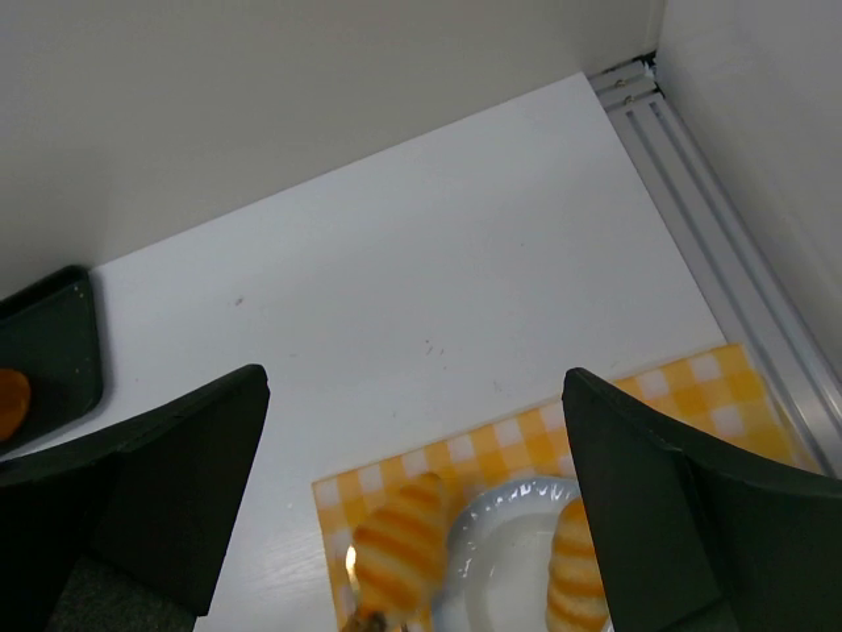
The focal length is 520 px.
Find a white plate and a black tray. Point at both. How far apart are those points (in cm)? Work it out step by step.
White plate: pixel (501, 536), depth ≈ 48.0 cm
Black tray: pixel (48, 321), depth ≈ 73.7 cm
Difference across the image ≈ 65.1 cm
Depth difference = 73.7 − 48.0 = 25.7 cm
Distance = √(difference across the image² + depth difference²) = √(65.1² + 25.7²) = 70.0 cm
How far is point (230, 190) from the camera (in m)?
0.678
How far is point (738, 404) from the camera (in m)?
0.466
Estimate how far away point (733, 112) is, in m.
0.527
